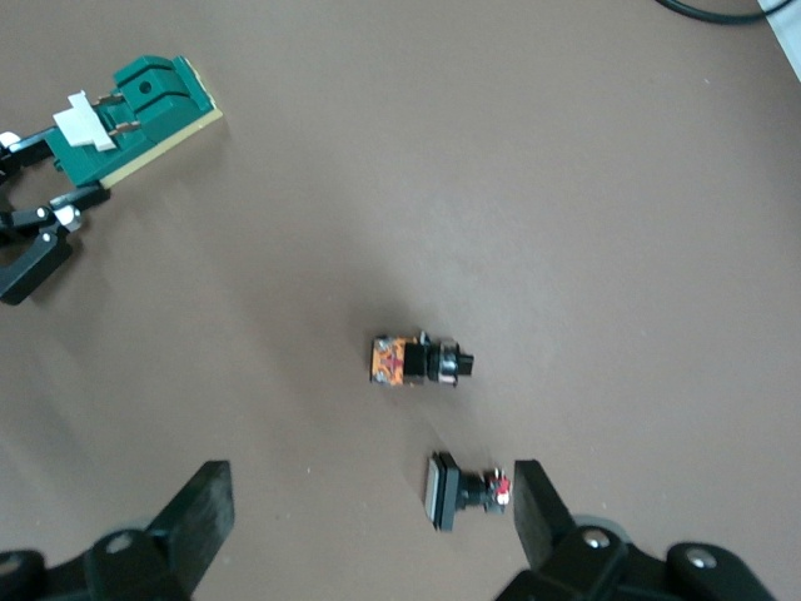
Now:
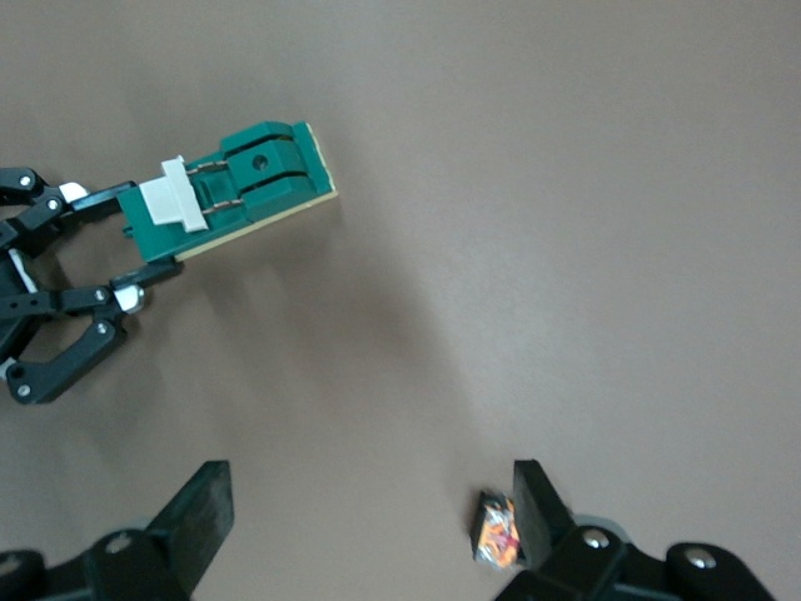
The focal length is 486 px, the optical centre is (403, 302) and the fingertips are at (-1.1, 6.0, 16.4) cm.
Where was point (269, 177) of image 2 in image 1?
[154, 97]
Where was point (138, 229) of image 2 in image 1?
[64, 160]
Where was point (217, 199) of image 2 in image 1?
[119, 123]
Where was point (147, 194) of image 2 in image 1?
[61, 123]
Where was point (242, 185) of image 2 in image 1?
[135, 107]
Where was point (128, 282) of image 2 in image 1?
[63, 202]
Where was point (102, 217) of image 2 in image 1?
[37, 160]
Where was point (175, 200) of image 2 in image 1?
[84, 125]
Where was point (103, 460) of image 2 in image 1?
[73, 359]
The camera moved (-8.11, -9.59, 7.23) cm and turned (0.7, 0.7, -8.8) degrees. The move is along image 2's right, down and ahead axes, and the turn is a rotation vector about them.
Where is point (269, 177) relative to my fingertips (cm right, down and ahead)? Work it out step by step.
Match in image 1: (154, 97)
Lens distortion: small
With the camera's turn undone = (154, 97) rotated by (-0.7, -0.7, 8.8) degrees = (182, 67)
Parallax in y = 67 - 177 = -110 px
Pixels from centre = 67 - 302 = -235 px
Depth = (focal length * move down - pixels from centre * move ahead) / parallax = (486 * (-9.59) - (-235) * 7.23) / (-110) = (-4660.74 - (-1699.05)) / (-110) = -2961.69 / (-110) = 26.9 cm
Right of the camera = (x - centre x) * depth / focal length = (269 - 403) * 26.9 / 486 = -7.4 cm
Down from the camera = (y - centre y) * depth / focal length = (177 - 302) * 26.9 / 486 = -6.9 cm
Offset = (right, down, depth) - fingertips = (-7.4, -6.9, 26.9) - (-1.1, 6.0, 16.4) = (-6.3, -12.9, 10.5) cm
Would the fingertips close on that exact spot? no
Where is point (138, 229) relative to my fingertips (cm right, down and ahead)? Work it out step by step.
Match in image 1: (64, 160)
Lens distortion: small
With the camera's turn undone = (64, 160) rotated by (-0.7, -0.7, 8.8) degrees = (82, 114)
Parallax in y = 114 - 229 = -115 px
Pixels from centre = 114 - 302 = -188 px
Depth = (focal length * move down - pixels from centre * move ahead) / parallax = (486 * (-9.59) - (-188) * 7.23) / (-115) = (-4660.74 - (-1359.24)) / (-115) = -3301.5 / (-115) = 28.7 cm
Right of the camera ~ -15.8 cm
Down from the camera ~ -4.3 cm
Offset = (right, down, depth) - fingertips = (-15.8, -4.3, 28.7) - (-1.1, 6.0, 16.4) = (-14.7, -10.3, 12.3) cm
Would the fingertips close on that exact spot? no
